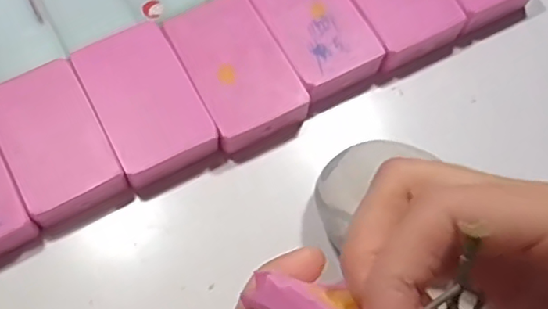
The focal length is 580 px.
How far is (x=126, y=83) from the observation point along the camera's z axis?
0.263m

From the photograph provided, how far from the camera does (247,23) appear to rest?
0.280m

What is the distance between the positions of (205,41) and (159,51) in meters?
0.022

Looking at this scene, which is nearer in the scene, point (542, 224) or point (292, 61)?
point (542, 224)

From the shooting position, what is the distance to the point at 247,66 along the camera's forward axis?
27.1cm

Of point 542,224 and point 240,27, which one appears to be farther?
point 240,27

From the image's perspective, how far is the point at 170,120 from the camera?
0.258 meters

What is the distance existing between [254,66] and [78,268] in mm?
120

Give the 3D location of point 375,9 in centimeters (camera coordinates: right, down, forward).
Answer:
(4.8, -6.9, 28.9)

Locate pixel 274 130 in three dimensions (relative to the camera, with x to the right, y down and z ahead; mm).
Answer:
(0, -11, 272)

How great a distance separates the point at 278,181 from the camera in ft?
0.892

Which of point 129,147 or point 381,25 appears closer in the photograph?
point 129,147

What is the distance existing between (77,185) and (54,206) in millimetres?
13

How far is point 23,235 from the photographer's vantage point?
0.238 m

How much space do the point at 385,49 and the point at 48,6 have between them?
167 mm

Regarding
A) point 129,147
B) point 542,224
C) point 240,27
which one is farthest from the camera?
point 240,27

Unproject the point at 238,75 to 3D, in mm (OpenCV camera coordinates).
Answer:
(-17, -36, 268)

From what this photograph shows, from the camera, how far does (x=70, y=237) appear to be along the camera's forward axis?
25.1 cm

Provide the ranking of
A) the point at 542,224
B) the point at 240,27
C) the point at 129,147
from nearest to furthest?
the point at 542,224, the point at 129,147, the point at 240,27

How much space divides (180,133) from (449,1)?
0.483ft

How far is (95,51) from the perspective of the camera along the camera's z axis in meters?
0.270

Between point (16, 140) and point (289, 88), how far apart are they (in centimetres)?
12.4

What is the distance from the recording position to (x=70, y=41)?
281mm
